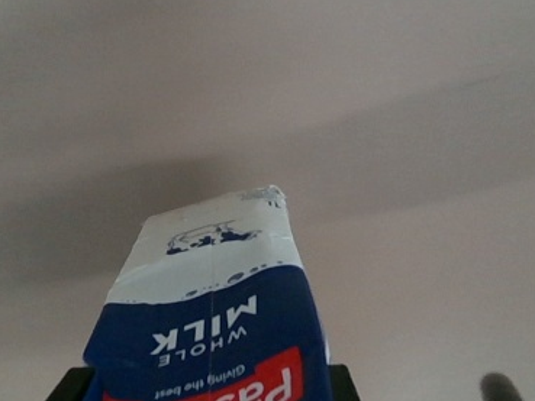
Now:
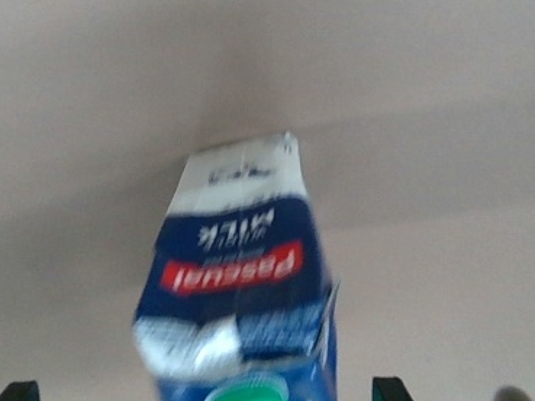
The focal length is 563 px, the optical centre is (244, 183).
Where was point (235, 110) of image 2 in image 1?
[403, 128]
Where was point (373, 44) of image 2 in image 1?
out of view
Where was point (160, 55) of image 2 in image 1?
[341, 75]
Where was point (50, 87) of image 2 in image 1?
[229, 101]
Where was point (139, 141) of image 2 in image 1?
[307, 154]
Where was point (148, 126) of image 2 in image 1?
[318, 141]
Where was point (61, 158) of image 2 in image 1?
[227, 170]
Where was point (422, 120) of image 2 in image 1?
out of view
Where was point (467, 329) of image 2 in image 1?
out of view
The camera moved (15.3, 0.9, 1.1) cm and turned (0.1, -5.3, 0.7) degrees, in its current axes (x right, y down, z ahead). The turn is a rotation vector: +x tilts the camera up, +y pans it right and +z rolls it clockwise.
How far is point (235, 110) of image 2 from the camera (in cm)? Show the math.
In image 1: (403, 128)
Lens distortion: small
With the camera's turn undone = (403, 128) rotated by (-0.1, 5.3, -0.7) degrees = (460, 125)
Shift in x = 460 - 235 = 225 px
Pixels from centre = 460 - 244 = 216 px
Depth = (focal length × move right - pixels from centre × move ahead) / shift = (563 × 15.3 - 216 × 1.1) / 225 = (8613.9 - 237.6) / 225 = 8376.3 / 225 = 37.2 cm
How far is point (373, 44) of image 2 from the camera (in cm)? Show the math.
In image 1: out of view, so can't triangulate
Depth ≈ 34.9 cm
